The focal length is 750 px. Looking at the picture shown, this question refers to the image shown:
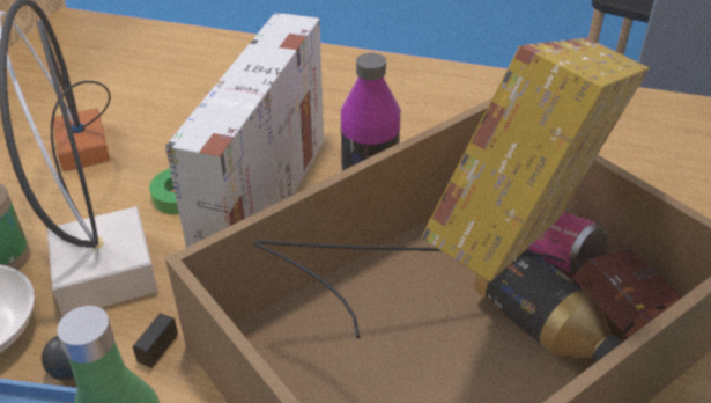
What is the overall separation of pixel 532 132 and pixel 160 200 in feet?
1.571

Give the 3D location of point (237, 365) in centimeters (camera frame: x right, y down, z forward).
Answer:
(-9.3, 12.9, 58.7)

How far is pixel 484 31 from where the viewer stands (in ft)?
9.224

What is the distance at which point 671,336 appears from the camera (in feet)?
1.990

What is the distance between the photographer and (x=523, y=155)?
52.7 cm

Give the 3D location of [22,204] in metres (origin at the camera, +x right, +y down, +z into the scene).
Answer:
(-0.397, 0.004, 0.874)

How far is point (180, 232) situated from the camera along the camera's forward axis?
0.838 meters

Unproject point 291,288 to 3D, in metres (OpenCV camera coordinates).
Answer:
(-0.064, 0.088, 0.758)

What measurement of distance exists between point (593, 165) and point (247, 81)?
347 millimetres

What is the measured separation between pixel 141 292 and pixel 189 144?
182 mm

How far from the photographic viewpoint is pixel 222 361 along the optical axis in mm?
622

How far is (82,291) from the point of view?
72.9 cm

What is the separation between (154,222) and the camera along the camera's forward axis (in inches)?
33.44

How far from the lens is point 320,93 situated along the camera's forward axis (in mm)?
912

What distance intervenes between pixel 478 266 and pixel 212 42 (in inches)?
29.34

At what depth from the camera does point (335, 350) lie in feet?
2.330

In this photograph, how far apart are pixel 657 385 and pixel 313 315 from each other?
12.25 inches

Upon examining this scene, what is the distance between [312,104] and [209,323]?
36.3cm
